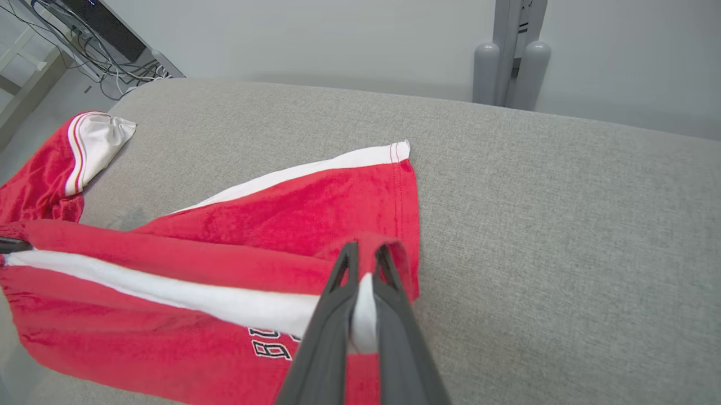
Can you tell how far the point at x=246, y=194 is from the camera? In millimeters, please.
256mm.

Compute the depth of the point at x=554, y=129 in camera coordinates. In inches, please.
9.1in.

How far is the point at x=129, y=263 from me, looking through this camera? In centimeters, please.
18.9cm.

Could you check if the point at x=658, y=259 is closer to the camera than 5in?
No.

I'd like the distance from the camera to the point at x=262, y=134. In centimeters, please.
31.5cm.

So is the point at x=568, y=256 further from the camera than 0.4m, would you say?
No.

